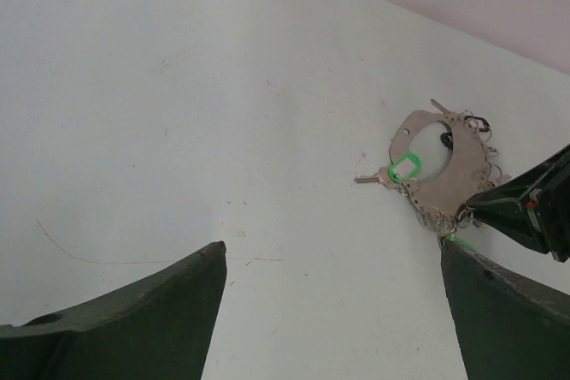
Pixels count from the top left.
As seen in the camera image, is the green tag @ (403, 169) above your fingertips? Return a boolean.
True.
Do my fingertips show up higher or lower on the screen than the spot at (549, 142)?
Lower.
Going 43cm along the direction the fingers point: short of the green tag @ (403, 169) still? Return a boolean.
False
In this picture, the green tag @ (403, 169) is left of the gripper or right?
Right.
